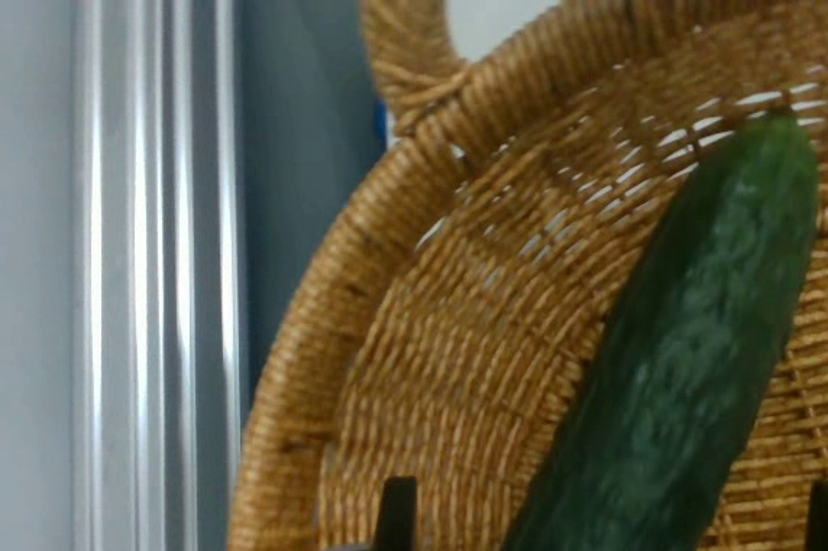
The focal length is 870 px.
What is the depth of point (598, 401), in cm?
19.3
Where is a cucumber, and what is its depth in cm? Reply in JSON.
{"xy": [682, 375], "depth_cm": 18.6}
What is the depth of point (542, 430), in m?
0.238
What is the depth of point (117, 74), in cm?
43.1
